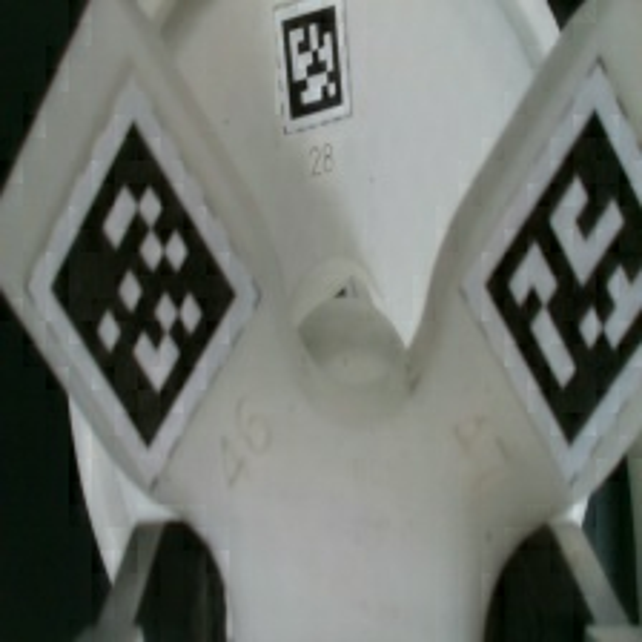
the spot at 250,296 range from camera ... 6.4 cm
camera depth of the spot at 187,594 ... 6.9 cm
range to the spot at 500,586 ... 7.4 cm
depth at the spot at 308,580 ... 7.2 cm
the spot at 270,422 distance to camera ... 6.7 cm
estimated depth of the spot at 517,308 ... 6.4 cm
